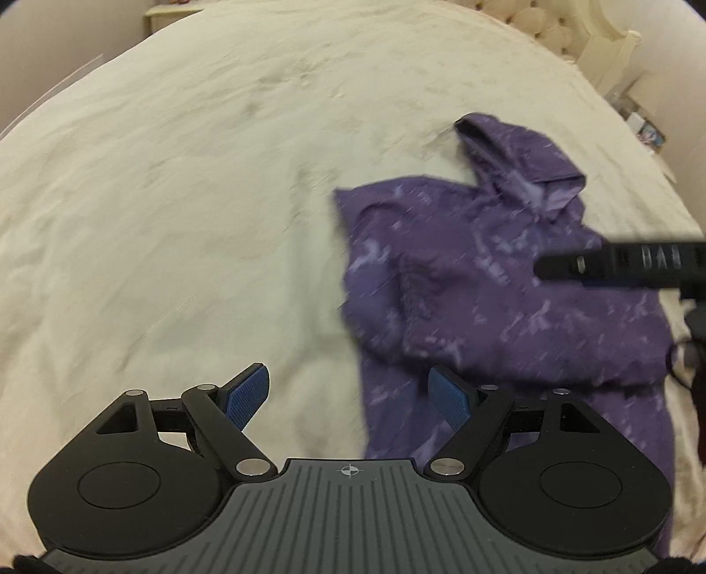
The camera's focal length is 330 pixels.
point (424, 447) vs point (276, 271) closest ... point (424, 447)
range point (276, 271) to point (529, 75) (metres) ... 0.98
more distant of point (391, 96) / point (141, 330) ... point (391, 96)
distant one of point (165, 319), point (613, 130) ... point (613, 130)
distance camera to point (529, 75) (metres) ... 0.71
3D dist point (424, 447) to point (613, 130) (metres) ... 1.15
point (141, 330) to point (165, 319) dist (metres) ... 0.02
